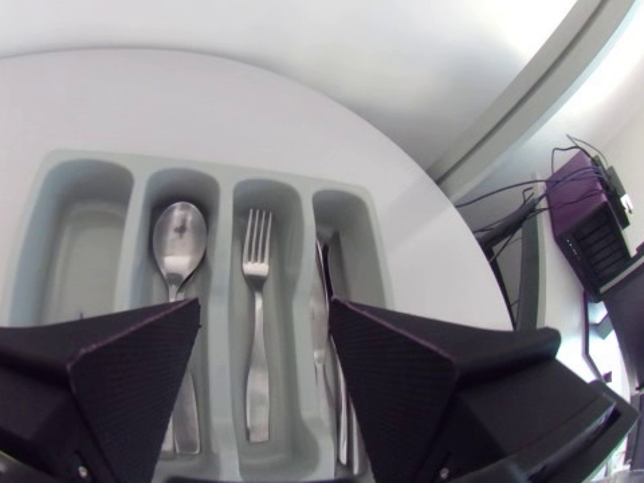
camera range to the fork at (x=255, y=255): 25.8 cm.
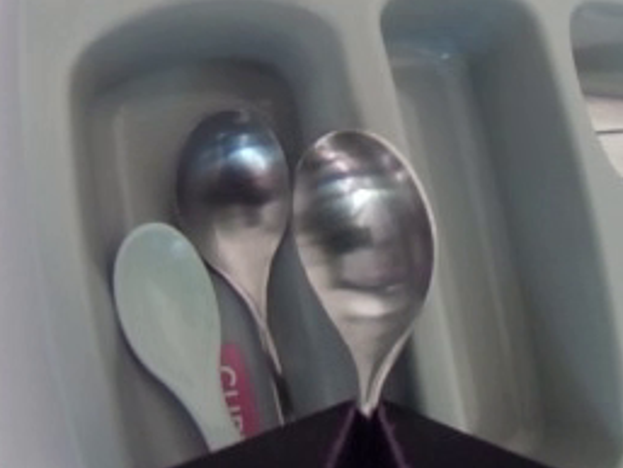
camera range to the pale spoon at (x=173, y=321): 12.1 cm.
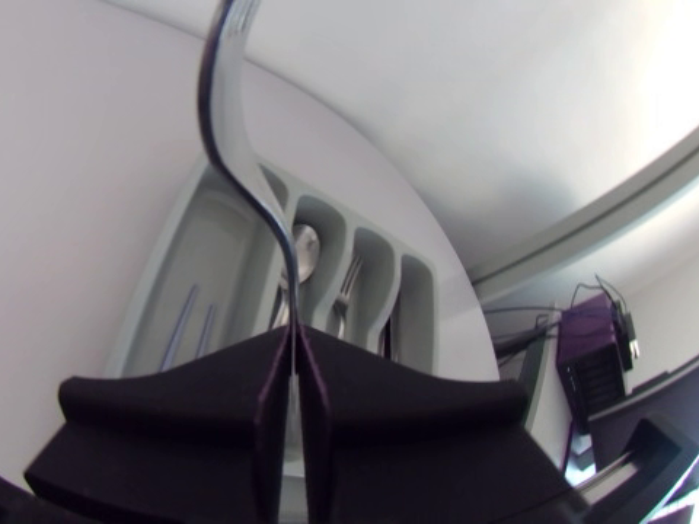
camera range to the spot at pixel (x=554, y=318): 92.3 cm.
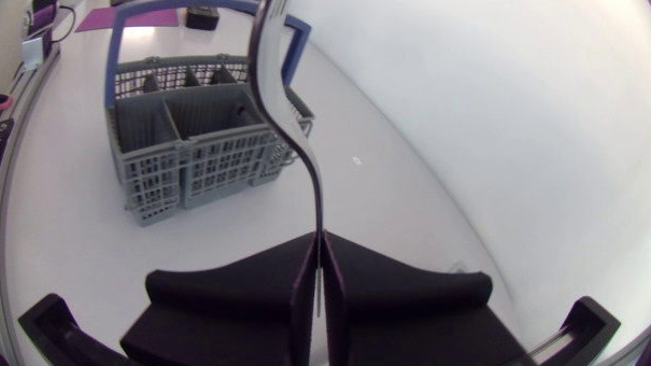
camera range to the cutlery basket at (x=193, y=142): 17.5 cm.
